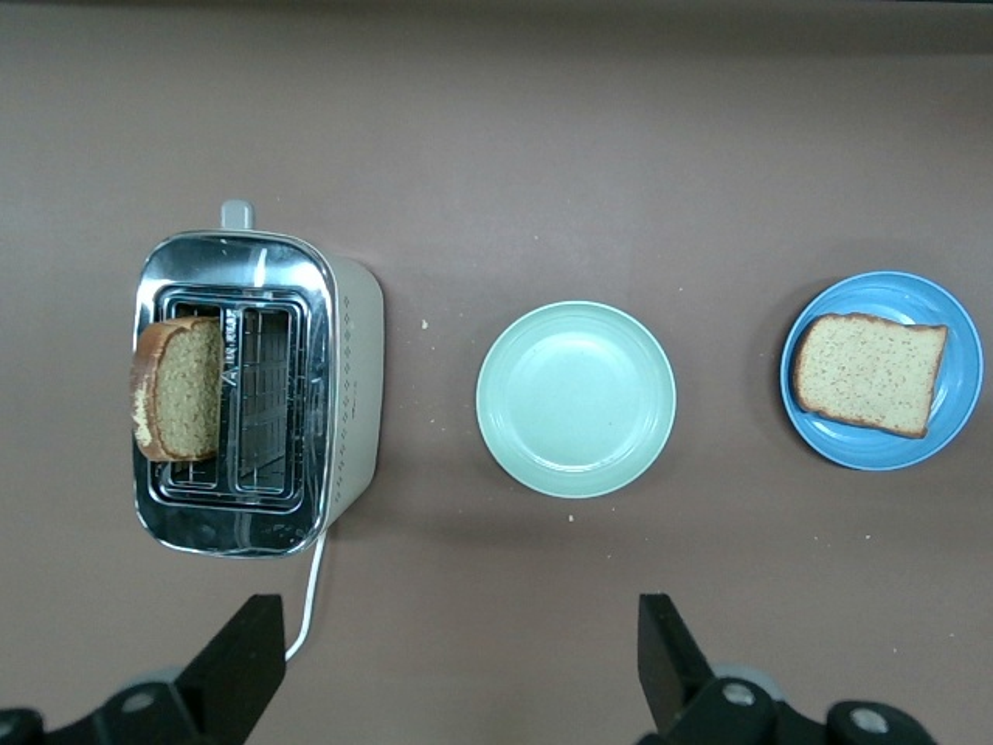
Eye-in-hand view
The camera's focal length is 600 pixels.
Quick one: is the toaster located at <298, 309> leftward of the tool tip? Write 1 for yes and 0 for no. 1
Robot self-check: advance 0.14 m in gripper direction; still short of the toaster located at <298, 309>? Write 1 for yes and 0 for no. 1
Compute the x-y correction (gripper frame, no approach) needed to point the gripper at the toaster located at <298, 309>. left 0.139 m / up 0.089 m
